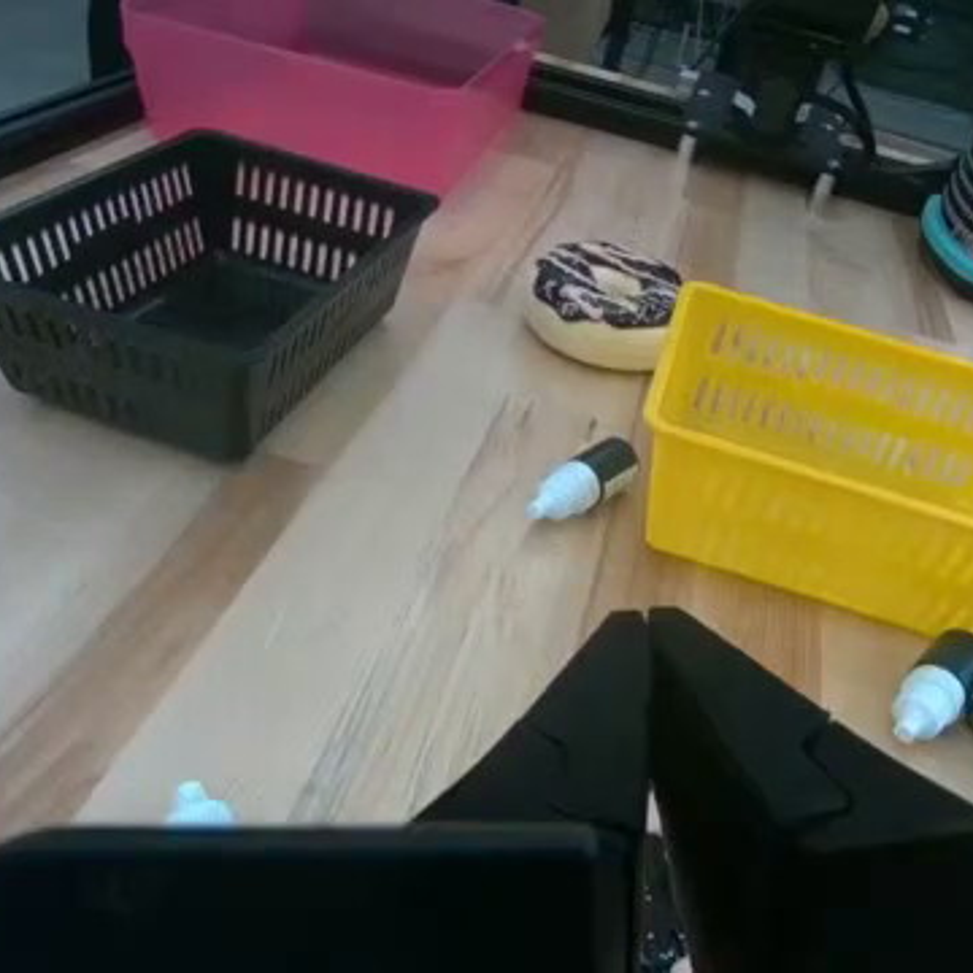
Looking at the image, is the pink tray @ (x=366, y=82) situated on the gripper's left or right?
left
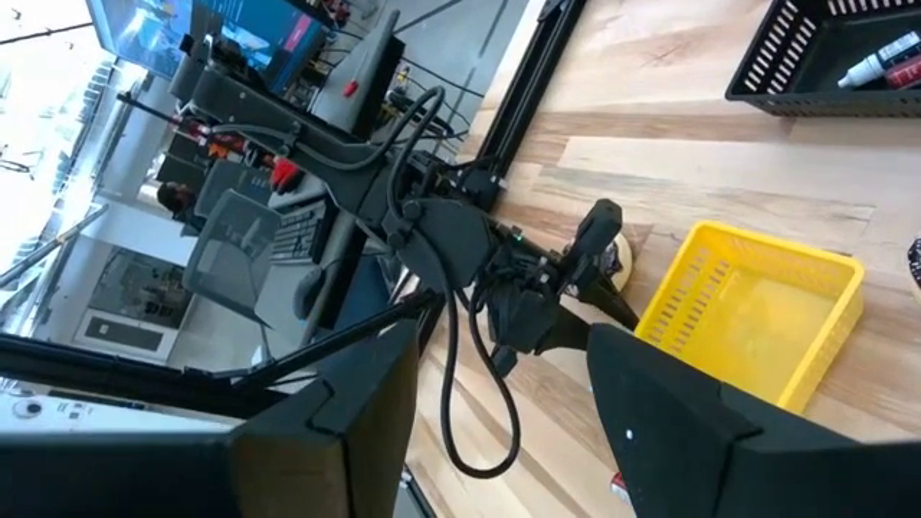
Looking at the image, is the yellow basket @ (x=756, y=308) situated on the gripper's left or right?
right
